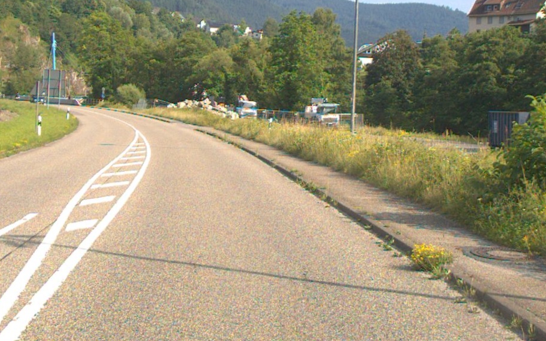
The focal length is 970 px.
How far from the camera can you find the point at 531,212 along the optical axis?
460 inches

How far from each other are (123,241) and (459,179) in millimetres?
6425

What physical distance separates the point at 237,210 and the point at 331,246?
416 centimetres

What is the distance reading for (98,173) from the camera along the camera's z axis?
23973mm

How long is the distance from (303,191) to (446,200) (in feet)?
15.3

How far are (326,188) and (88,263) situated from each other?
945cm

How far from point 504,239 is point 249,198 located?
22.0 feet

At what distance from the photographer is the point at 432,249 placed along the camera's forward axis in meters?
9.88

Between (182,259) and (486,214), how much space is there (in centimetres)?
439

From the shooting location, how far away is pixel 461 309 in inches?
311

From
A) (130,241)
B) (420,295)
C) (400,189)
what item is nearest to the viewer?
(420,295)

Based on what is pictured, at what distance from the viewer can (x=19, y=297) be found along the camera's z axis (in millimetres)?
7984

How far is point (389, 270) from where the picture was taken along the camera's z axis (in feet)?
32.2

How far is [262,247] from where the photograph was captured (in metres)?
11.2

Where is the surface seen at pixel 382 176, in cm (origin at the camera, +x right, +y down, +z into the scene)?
(223, 12, 1996)

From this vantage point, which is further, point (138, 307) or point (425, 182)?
point (425, 182)

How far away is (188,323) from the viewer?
7193mm

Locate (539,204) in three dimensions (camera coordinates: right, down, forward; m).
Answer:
(3.15, 0.38, 11.62)

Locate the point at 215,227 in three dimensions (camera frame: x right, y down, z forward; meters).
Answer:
(-0.76, 0.72, 12.88)

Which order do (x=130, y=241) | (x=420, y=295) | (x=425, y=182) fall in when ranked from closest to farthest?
(x=420, y=295) → (x=130, y=241) → (x=425, y=182)

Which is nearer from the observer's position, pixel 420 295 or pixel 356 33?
pixel 420 295

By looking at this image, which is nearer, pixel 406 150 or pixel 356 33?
pixel 406 150

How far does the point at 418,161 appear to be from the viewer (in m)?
17.2
